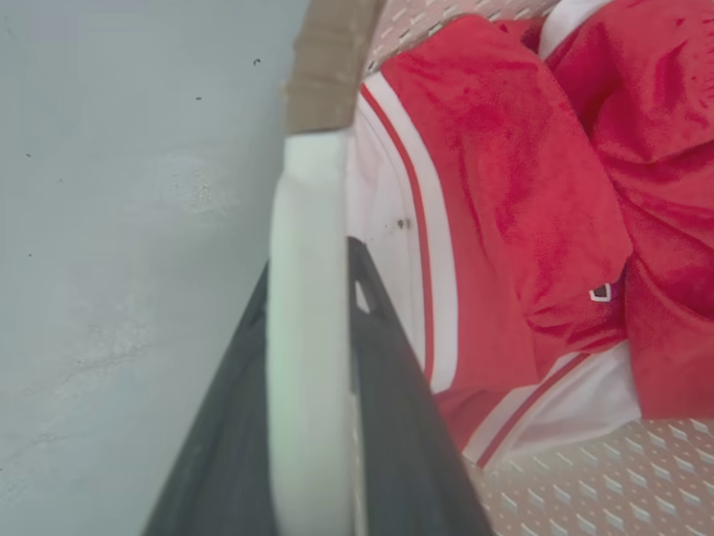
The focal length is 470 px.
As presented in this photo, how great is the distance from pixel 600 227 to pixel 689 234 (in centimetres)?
3.4

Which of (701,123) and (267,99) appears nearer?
(701,123)

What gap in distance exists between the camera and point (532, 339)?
0.711 feet

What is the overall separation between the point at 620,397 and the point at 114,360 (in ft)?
0.809

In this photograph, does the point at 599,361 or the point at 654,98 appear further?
the point at 599,361

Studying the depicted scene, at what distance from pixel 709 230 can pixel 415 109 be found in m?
0.126

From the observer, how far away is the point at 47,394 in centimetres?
22.5

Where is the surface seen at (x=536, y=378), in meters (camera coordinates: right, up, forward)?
(0.080, -0.049, 0.220)

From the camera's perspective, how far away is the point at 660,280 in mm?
203

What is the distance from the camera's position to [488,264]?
20.8 centimetres

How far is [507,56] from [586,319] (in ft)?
0.403

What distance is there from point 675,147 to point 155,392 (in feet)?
0.816

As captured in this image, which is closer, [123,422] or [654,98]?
[654,98]

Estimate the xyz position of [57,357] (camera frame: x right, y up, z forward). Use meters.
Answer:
(-0.146, -0.044, 0.225)

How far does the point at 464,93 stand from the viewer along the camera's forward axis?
0.200 metres

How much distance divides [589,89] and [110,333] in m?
0.244

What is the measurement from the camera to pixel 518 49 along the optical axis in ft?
0.624

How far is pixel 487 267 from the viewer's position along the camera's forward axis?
0.208 meters

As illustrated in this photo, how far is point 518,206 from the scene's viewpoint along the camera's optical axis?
200 mm

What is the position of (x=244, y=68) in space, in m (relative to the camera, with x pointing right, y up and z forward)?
(-0.056, 0.099, 0.224)

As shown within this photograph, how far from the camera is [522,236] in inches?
7.97
